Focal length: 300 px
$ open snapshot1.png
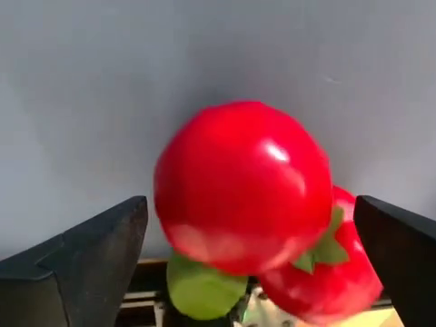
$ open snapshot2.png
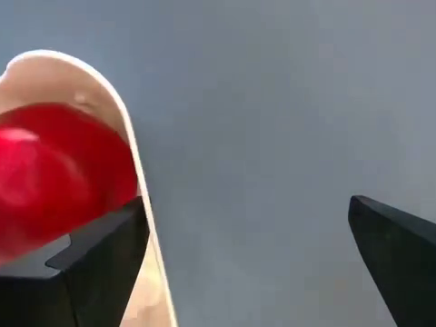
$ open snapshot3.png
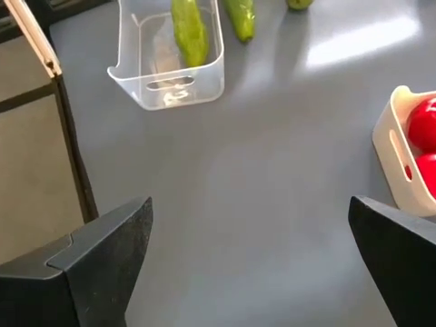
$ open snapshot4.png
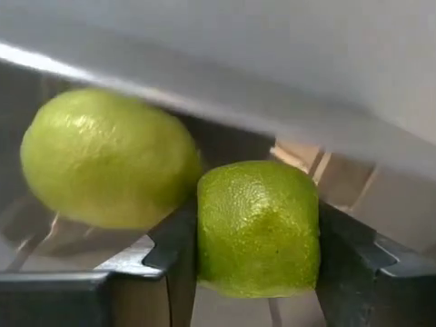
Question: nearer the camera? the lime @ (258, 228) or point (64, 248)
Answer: The lime @ (258, 228).

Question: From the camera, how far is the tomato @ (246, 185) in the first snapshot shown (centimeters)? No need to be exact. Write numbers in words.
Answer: Ten centimetres.

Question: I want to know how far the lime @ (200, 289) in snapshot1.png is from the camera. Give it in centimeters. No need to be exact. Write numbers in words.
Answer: Seventeen centimetres.

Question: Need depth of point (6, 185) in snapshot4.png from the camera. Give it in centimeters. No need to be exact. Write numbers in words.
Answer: Sixteen centimetres.

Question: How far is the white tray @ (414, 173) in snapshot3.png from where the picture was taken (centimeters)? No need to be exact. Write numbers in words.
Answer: Twenty-eight centimetres.

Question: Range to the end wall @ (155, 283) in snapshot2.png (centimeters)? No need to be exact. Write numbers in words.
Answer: Eighteen centimetres.

